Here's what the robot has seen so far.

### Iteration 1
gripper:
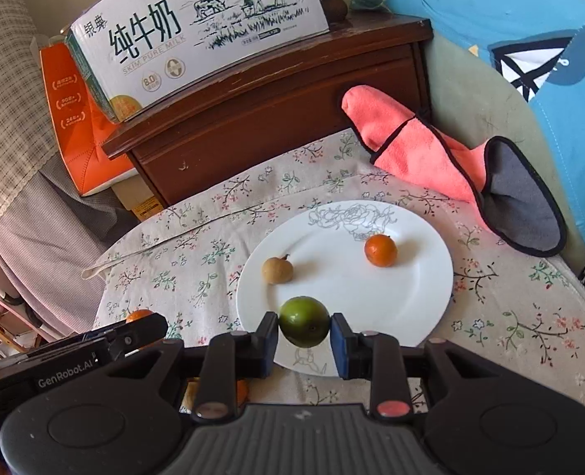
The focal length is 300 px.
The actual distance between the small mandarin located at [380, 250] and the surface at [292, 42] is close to 31.9 cm.
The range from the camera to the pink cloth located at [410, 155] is 36.9 cm.
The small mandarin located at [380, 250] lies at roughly 26.5 cm from the camera.

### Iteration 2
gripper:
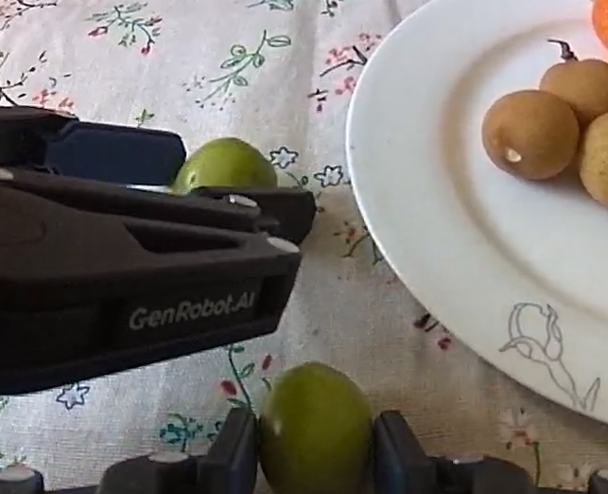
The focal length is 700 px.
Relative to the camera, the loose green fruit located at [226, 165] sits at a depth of 20.0 cm.
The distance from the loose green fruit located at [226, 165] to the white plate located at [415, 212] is 5.5 cm.
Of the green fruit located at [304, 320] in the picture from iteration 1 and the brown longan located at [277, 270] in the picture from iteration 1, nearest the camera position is the green fruit.
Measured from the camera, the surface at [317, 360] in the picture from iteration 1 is 22.4 cm away.
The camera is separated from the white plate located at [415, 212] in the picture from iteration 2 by 19.6 cm.
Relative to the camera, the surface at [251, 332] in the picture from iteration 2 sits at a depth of 13.6 cm.
